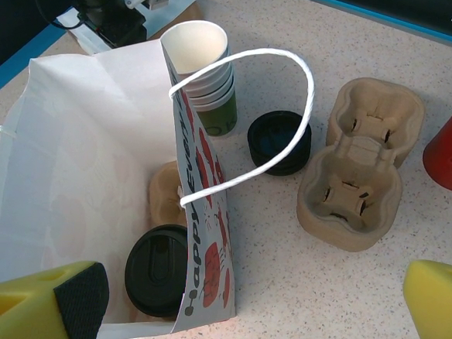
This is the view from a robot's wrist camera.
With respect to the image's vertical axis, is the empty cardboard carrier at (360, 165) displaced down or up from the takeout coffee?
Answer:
Up
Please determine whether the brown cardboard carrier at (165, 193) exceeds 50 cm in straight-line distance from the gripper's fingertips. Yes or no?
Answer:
No
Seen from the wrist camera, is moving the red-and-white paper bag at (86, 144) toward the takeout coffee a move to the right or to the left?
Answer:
Right
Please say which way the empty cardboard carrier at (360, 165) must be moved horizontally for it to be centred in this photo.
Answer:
Left
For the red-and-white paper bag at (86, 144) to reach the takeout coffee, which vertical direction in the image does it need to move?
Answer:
Down
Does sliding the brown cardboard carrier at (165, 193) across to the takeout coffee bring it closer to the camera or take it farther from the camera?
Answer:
Closer
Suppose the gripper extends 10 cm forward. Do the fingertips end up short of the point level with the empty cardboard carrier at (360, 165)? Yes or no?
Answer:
Yes
